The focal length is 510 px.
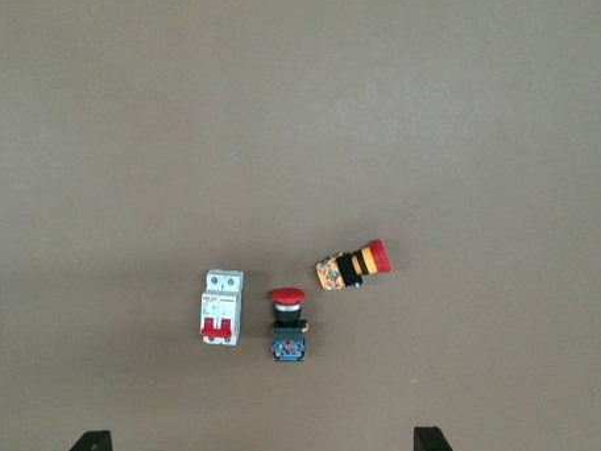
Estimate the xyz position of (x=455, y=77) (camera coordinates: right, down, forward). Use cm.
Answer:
(16.4, -15.7, 55.0)

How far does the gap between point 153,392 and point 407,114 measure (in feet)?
1.43

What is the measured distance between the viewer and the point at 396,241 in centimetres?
57.0

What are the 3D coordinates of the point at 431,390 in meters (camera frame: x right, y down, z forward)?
(0.153, 0.193, 0.586)

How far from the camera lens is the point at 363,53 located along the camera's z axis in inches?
21.68

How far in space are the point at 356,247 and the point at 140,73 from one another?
30.4 centimetres

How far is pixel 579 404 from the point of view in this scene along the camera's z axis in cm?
58.1

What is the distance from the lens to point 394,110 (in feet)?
1.82

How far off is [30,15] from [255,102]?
26.1 cm

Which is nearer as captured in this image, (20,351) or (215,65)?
(215,65)

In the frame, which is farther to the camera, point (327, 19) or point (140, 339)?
point (140, 339)

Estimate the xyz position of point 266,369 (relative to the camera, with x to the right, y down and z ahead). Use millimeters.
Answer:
(-40, 170, 591)

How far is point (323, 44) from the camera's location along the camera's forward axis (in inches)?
21.70

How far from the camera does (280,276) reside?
579 millimetres

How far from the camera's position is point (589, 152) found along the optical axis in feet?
1.81

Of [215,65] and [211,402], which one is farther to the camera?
[211,402]

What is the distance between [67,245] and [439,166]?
16.91 inches

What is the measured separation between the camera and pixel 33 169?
1.892 feet

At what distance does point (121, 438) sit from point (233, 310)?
24.4cm

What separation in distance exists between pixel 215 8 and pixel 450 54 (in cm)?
25.4

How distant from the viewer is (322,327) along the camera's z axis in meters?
0.58
